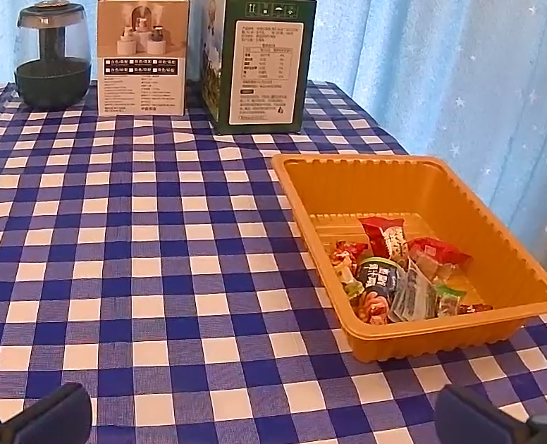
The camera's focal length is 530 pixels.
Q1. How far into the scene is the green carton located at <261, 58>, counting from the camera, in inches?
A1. About 27.5in.

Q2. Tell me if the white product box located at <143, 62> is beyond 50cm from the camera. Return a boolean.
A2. true

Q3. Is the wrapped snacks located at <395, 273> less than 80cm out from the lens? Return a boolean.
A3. true

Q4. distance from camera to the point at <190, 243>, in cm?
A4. 52.9cm.

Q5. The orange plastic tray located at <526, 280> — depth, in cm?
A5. 44.9cm.

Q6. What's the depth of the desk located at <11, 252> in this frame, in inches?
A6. About 18.9in.

